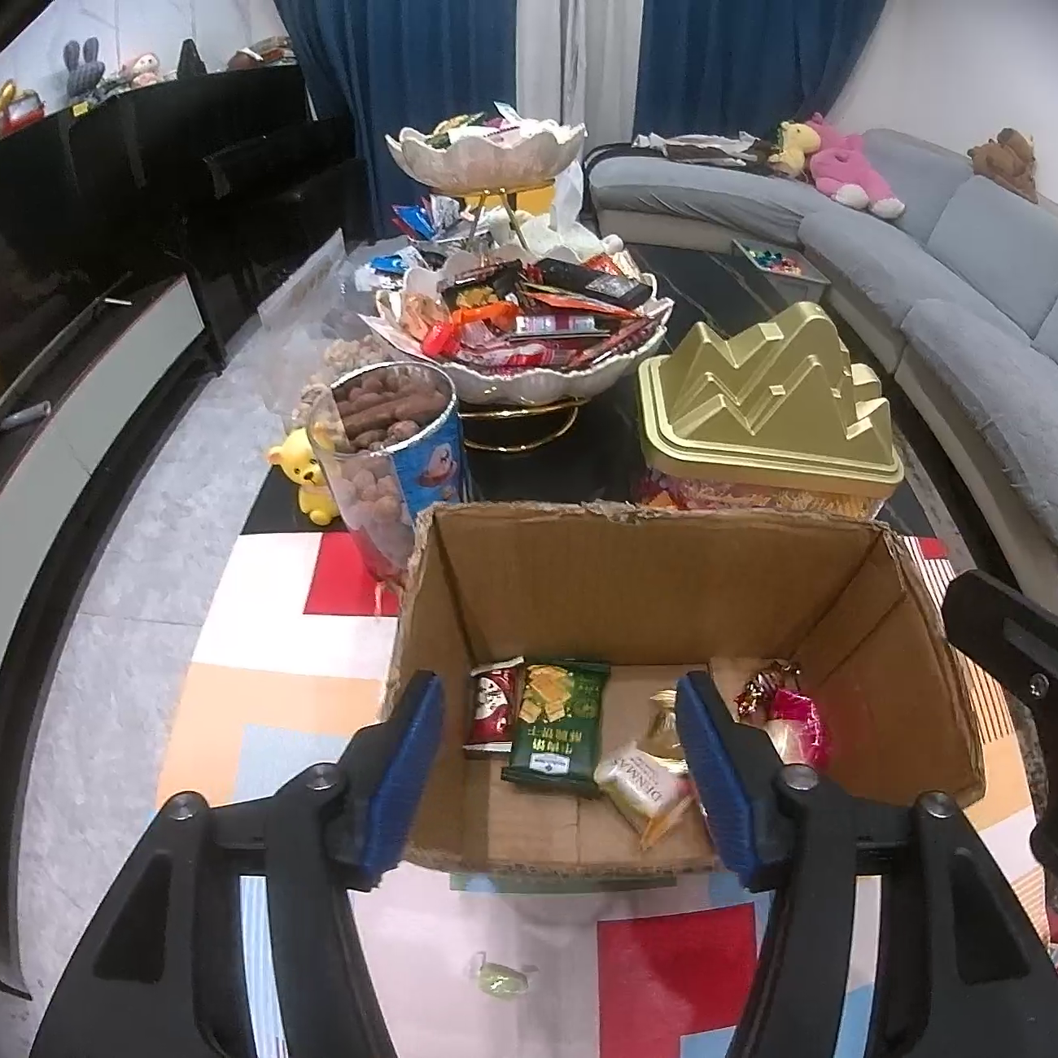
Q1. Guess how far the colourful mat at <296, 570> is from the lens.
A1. 37.8 centimeters

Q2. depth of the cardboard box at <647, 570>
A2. 24.6 centimeters

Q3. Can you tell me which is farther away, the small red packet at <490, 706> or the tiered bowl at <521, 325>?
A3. the tiered bowl

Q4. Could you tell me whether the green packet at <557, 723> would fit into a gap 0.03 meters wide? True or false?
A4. false

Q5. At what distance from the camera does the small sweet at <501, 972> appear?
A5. 20.7 centimeters

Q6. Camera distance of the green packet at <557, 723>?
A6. 27.5 centimeters

